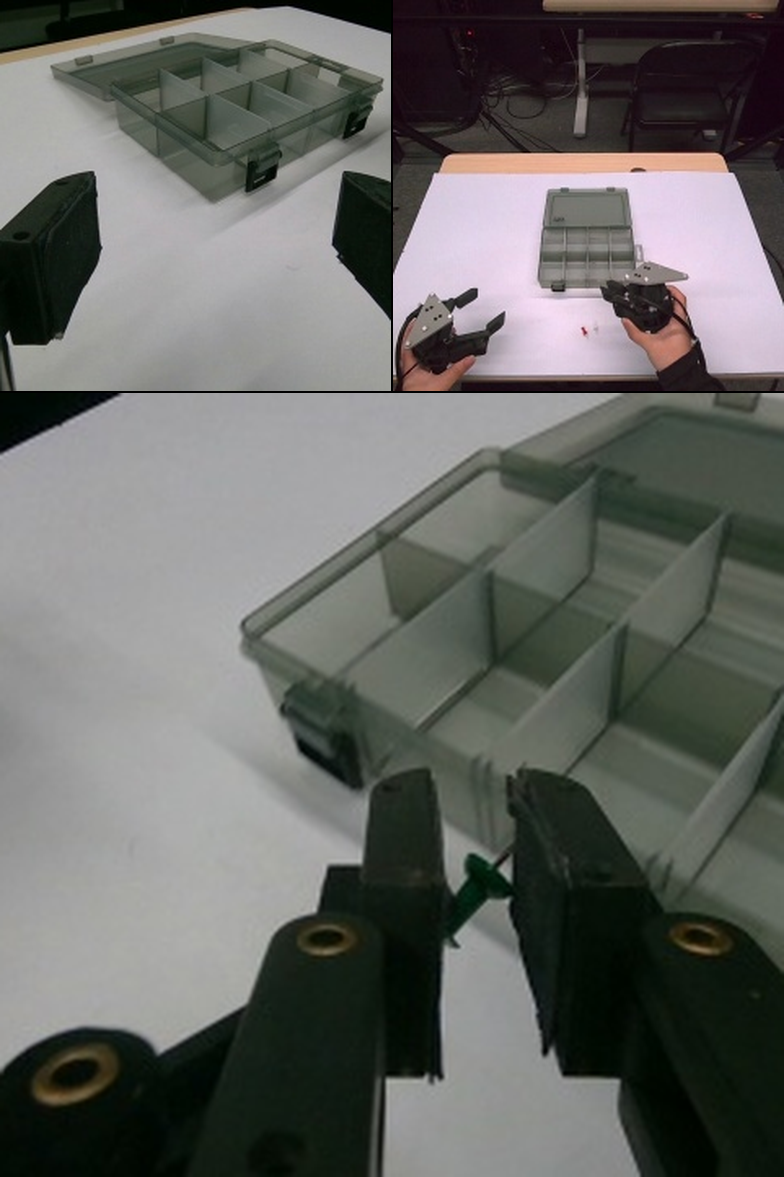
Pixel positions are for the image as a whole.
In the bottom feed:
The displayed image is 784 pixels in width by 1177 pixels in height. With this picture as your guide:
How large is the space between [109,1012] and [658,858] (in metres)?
0.15

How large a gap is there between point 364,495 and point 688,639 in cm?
17.7

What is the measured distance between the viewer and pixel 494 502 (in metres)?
0.29

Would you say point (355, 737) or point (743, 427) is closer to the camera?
point (355, 737)

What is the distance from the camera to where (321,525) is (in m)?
0.33

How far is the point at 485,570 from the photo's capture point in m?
0.22

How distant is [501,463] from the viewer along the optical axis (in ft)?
0.89

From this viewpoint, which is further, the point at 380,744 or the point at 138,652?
the point at 138,652

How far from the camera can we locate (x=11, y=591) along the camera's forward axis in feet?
1.11

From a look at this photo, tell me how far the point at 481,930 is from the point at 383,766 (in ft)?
0.19

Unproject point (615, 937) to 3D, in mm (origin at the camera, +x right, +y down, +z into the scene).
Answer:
(23, 15, 72)

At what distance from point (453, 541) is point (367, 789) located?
114mm

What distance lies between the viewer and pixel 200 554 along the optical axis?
0.33 m

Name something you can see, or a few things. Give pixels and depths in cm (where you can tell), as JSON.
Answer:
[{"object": "open compartment box", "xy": [769, 689], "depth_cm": 17.8}, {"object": "green pushpin", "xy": [478, 885]}]

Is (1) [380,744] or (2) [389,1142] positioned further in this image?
(1) [380,744]

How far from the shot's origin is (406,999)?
0.243 ft

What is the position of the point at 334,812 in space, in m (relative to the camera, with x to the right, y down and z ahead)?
(-0.018, 0.009, 0.226)

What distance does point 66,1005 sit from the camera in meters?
0.20
